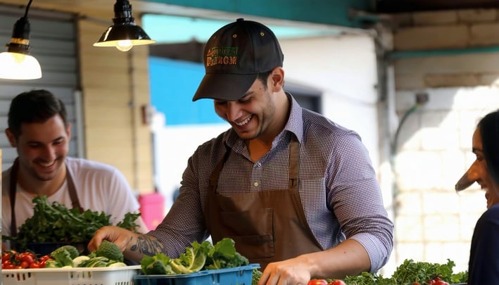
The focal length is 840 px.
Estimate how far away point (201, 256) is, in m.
2.977
